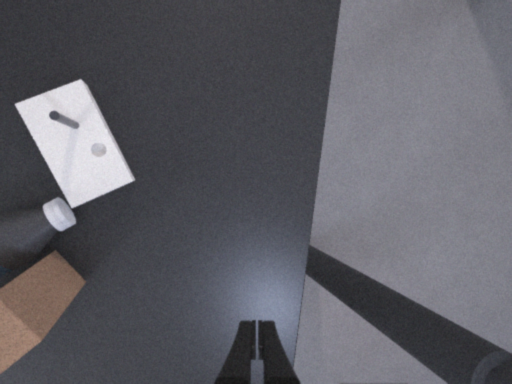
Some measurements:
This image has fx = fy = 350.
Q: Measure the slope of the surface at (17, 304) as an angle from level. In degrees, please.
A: 90
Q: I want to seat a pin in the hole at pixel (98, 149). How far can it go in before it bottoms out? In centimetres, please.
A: 0.6
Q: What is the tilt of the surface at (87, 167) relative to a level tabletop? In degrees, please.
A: 0
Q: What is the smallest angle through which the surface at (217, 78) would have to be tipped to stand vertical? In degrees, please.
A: 90
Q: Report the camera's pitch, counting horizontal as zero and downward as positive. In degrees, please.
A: 76
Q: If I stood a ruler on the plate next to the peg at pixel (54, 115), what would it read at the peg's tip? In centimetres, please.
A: 6.2
